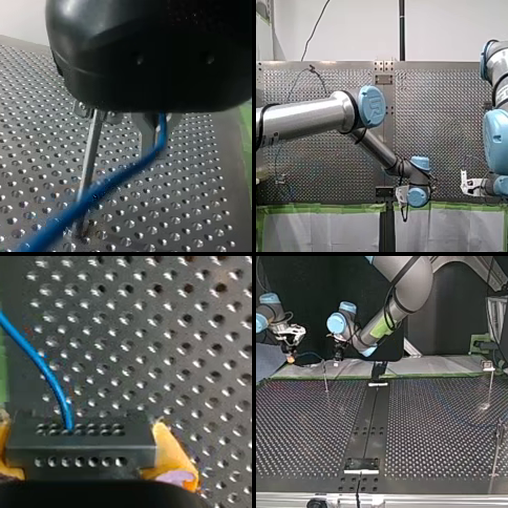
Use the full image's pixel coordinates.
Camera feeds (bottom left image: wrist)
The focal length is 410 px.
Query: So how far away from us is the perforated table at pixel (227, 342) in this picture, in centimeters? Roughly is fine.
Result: 29 cm.
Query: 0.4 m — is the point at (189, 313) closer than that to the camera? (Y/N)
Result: Y.
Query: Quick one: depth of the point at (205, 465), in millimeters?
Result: 333 mm.
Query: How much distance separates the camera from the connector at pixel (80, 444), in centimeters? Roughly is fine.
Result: 11 cm.
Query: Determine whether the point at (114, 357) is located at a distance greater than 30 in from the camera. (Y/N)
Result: N.
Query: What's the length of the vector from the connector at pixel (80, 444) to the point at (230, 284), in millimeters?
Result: 197 mm.
